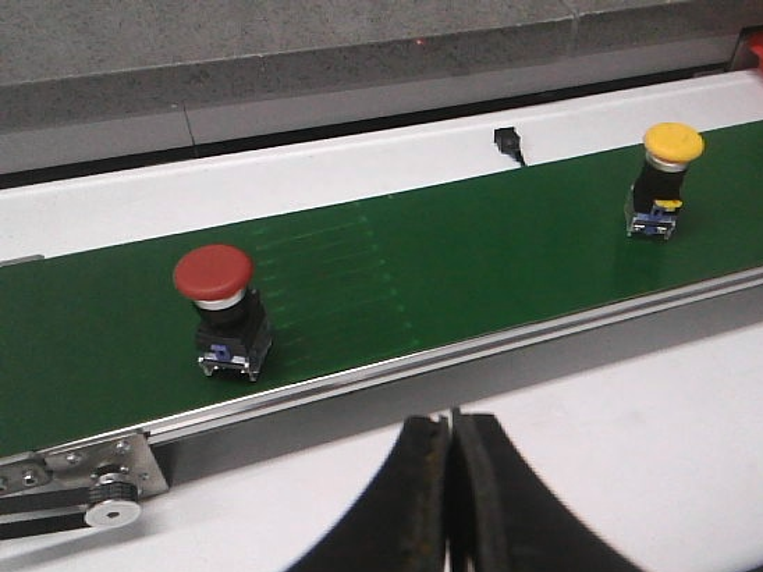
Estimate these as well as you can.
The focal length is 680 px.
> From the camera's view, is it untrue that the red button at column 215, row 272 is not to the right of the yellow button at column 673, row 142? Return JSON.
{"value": "no"}
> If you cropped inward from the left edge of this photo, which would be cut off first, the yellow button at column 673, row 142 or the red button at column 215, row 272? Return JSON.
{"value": "the red button"}
